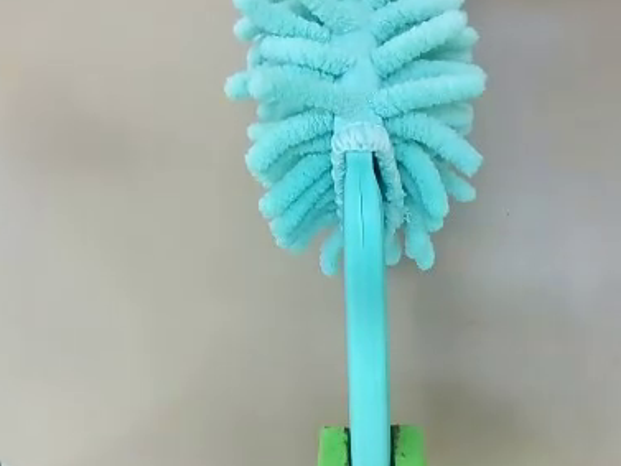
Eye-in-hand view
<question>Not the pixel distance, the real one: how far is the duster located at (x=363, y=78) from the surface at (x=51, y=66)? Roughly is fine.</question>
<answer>31 cm</answer>
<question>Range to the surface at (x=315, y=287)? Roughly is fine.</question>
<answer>30 cm</answer>
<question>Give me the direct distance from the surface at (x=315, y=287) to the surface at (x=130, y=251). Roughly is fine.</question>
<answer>12 cm</answer>
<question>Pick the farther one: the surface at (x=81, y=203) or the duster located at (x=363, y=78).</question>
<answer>The surface at (x=81, y=203)</answer>
